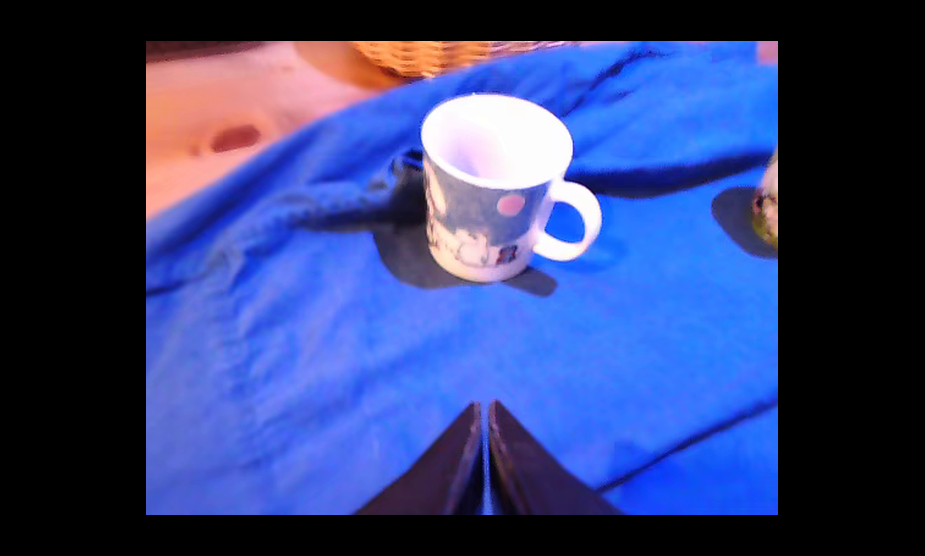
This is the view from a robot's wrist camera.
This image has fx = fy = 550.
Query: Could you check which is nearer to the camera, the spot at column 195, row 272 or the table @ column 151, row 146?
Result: The spot at column 195, row 272
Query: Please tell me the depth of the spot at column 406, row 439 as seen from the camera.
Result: About 264 mm
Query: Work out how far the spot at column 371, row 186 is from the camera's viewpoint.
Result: About 329 mm
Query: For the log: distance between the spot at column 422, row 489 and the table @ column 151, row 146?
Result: About 397 mm
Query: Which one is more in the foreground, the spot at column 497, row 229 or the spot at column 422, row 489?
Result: The spot at column 422, row 489
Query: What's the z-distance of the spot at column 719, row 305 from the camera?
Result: About 331 mm
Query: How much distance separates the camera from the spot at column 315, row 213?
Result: About 321 mm
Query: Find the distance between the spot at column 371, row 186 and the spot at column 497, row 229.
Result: About 87 mm
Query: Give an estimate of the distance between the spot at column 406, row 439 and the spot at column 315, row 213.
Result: About 141 mm
